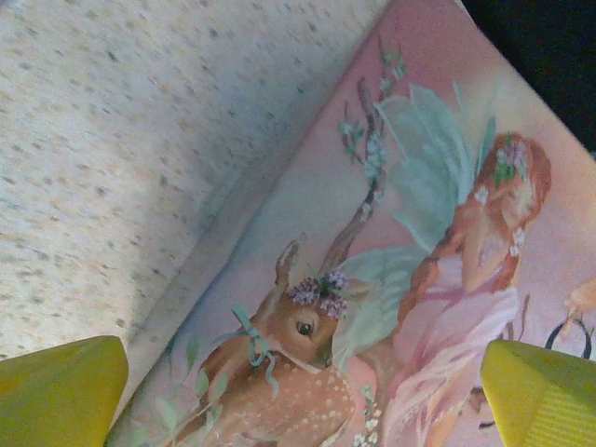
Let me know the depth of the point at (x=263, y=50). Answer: 7.1 inches
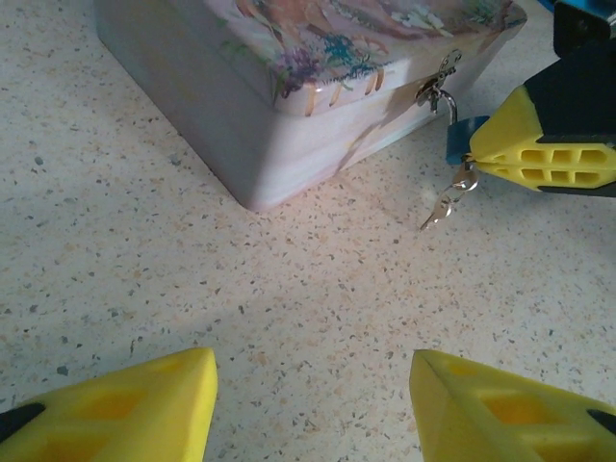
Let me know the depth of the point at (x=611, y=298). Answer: 10.4 inches
